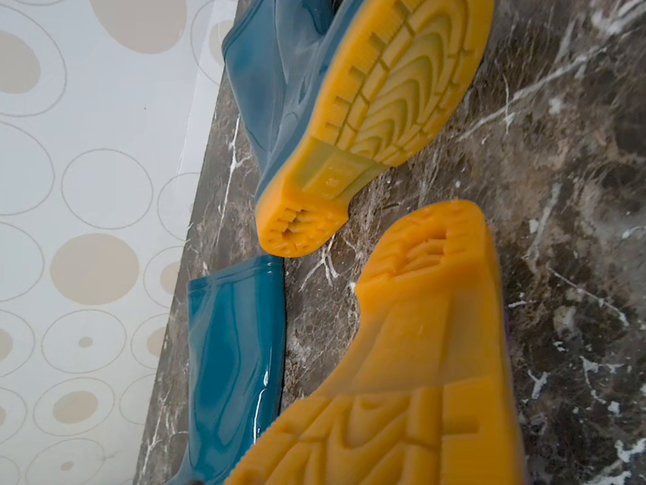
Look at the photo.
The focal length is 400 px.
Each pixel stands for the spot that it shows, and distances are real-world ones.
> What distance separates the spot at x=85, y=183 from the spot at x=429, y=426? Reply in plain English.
The distance is about 59.5 cm.
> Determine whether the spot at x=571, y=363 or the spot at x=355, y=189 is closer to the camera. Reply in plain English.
The spot at x=571, y=363 sits closer.
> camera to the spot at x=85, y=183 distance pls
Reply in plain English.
It's roughly 57.6 cm from the lens.
